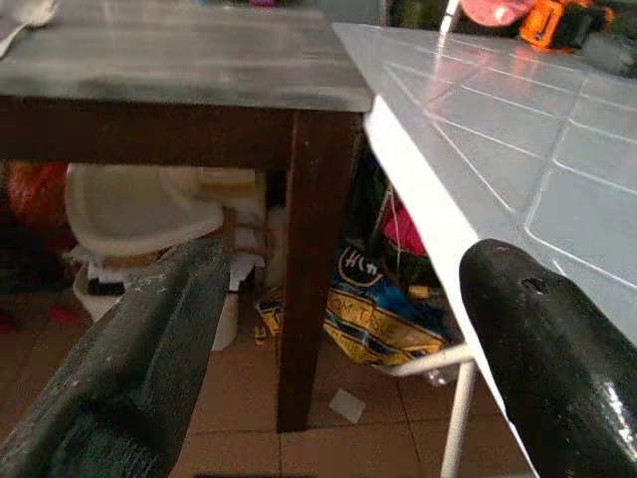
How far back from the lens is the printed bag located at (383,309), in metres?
Roughly 0.795 metres.

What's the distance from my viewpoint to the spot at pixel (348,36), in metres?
Roughly 0.543 metres.

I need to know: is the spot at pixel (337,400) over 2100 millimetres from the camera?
No.

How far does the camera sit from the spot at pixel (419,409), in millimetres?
Roughly 877 millimetres.

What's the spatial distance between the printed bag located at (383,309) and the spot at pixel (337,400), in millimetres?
Roughly 242 millimetres.

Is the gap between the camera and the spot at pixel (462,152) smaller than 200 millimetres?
No.

